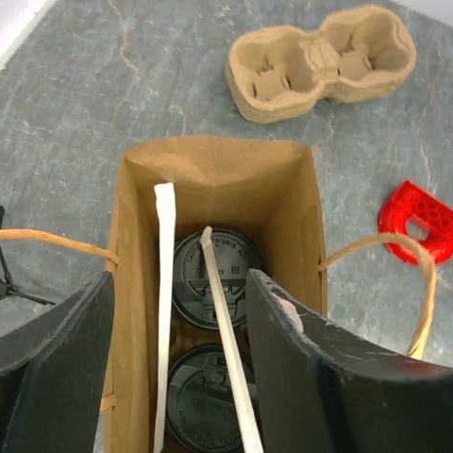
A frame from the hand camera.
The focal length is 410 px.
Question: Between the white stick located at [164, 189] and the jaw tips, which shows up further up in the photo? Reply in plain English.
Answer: The white stick located at [164, 189] is further up in the photo.

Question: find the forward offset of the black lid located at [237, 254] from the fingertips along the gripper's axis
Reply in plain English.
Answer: The along-axis distance from the fingertips to the black lid located at [237, 254] works out to 124 millimeters.

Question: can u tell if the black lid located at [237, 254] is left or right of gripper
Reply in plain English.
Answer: For alignment with the black lid located at [237, 254], the direction of travel is right.

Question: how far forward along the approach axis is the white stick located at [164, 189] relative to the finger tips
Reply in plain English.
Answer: The axial distance from the jaws to the white stick located at [164, 189] is 110 millimeters.

